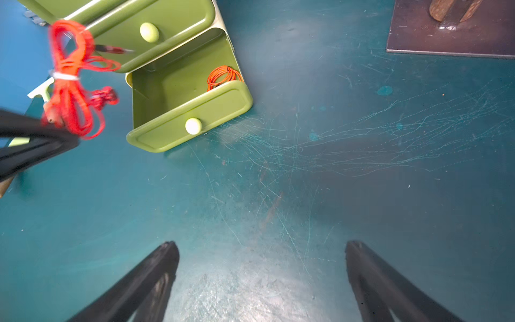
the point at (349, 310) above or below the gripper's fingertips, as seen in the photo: below
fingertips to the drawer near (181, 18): 12.4 inches
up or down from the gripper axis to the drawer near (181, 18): up
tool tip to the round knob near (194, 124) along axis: 8.0 inches
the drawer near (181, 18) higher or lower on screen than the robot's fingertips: higher
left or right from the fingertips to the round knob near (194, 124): left
